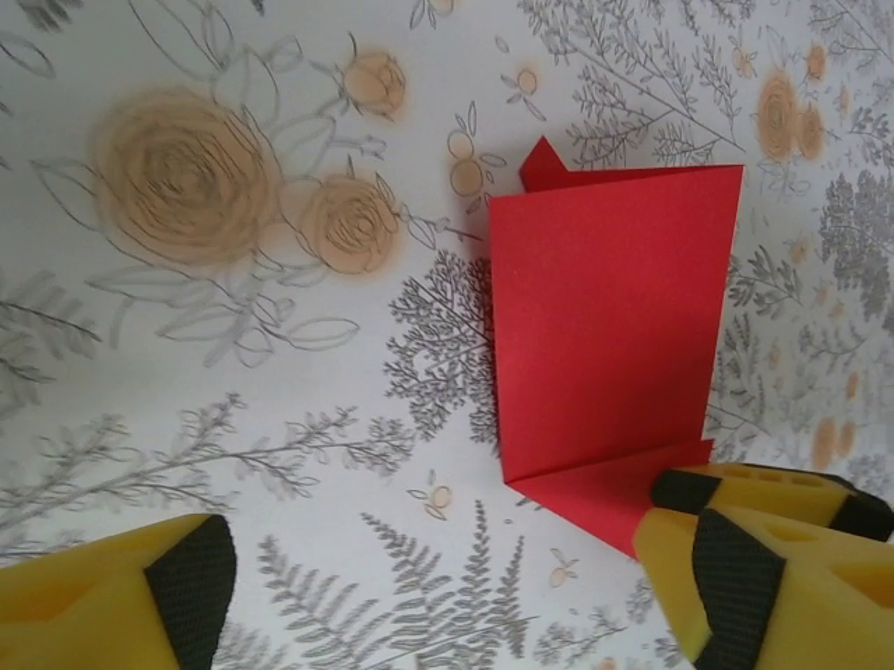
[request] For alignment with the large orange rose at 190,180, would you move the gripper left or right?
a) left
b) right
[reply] a) left
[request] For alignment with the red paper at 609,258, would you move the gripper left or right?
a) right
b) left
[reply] a) right
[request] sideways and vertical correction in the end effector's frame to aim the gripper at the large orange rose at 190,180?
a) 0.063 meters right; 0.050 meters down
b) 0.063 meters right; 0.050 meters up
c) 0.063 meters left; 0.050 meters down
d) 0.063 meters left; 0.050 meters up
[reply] d) 0.063 meters left; 0.050 meters up
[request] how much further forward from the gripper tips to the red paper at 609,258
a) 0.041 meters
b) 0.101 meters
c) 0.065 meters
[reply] b) 0.101 meters
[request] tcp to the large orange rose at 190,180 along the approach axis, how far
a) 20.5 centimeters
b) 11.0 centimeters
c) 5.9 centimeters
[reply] c) 5.9 centimeters
